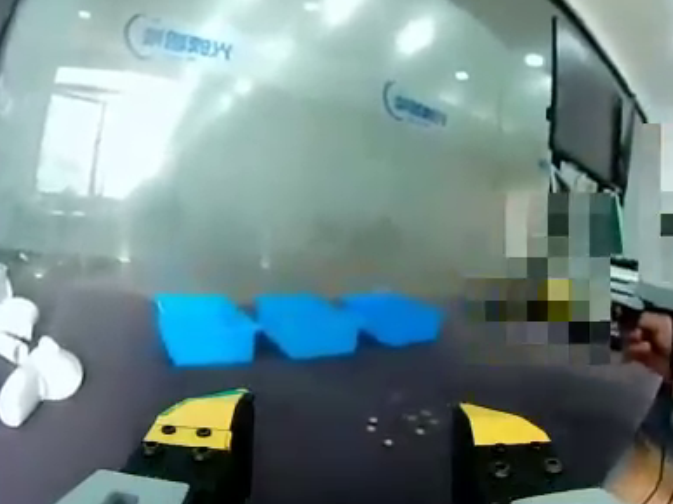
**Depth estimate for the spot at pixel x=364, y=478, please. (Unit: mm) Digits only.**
257

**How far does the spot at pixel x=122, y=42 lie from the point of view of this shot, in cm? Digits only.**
55.4

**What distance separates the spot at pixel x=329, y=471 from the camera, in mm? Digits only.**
264

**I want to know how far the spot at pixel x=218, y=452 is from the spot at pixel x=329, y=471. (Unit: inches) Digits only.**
9.1

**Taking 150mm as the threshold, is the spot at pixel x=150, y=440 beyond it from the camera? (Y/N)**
N.

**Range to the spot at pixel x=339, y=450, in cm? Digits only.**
29.6

